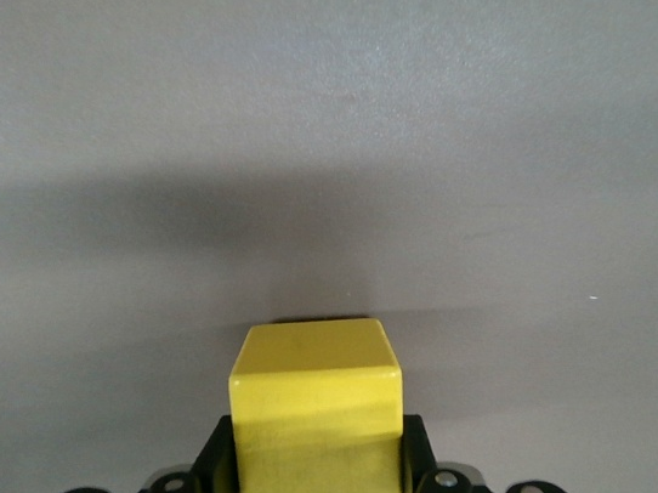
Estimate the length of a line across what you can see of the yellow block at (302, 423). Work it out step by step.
Physical span ≈ 4.9 cm
Endpoints: (233, 428), (402, 416)
Apparent span = sqrt((402 - 233)^2 + (428 - 416)^2) = 169 px
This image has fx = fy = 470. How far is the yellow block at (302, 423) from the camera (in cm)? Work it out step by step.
Depth = focal length * physical span / apparent span = 470 * 4.9 / 169 = 13.6 cm
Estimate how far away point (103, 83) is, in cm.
15.7
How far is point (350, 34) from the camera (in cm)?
15.9
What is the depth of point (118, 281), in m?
0.175
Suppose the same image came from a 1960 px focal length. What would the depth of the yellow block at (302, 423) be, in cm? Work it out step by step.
Depth = focal length * physical span / apparent span = 1960 * 4.9 / 169 = 56.8 cm
